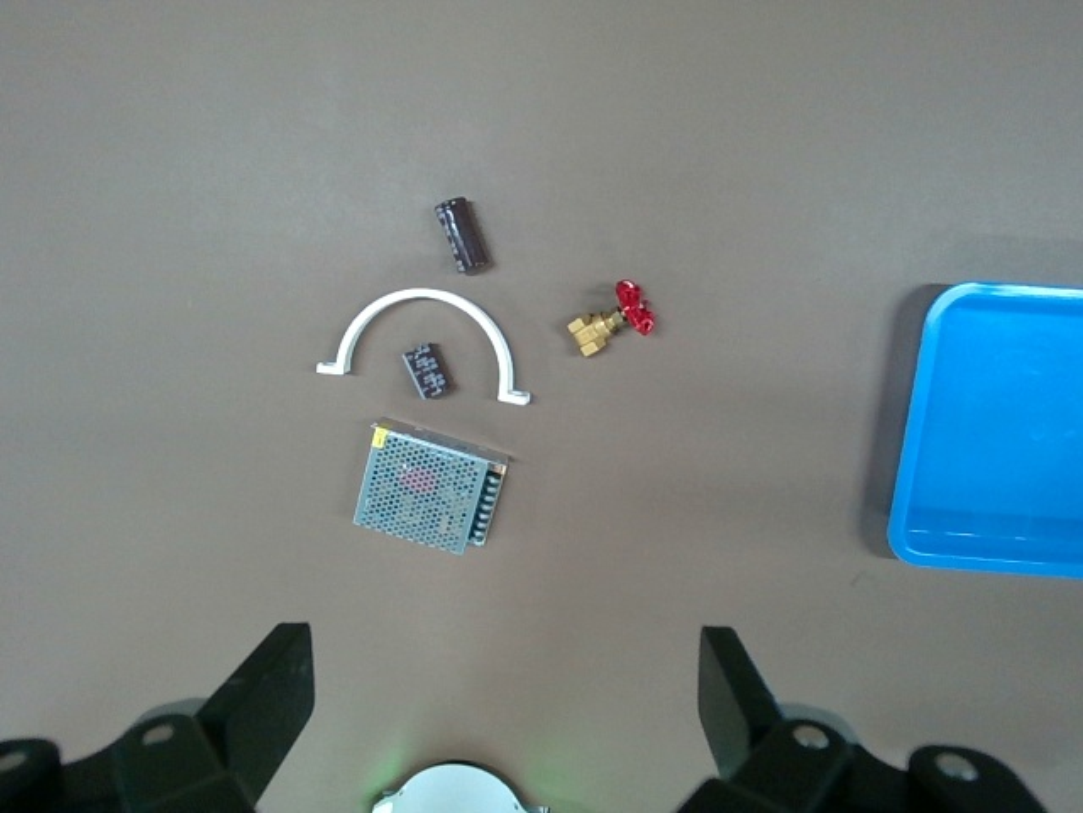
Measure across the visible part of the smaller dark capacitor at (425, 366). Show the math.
Actual size ≈ 4.9 cm
Endpoints: (416, 347), (439, 396)
Apparent size = √((439 − 416)² + (396 − 347)²) = 54 px
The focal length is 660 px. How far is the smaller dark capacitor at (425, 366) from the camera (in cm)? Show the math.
Depth = focal length × actual size ÷ apparent size = 660 × 4.9 ÷ 54 = 59.9 cm
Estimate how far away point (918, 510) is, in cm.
63.0
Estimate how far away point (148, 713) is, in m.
0.717
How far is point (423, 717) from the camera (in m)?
0.703
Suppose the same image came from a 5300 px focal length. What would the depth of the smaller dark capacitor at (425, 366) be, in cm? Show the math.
Depth = focal length × actual size ÷ apparent size = 5300 × 4.9 ÷ 54 = 480.9 cm
